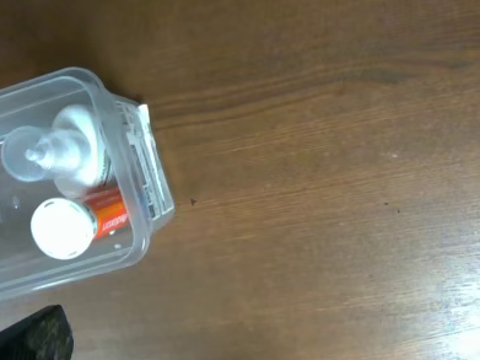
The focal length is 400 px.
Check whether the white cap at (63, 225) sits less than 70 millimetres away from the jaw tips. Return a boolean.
false
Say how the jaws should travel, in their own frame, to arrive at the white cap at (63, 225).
108 millimetres to the left, 40 millimetres down and 114 millimetres forward
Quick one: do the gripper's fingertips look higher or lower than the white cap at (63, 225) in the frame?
lower
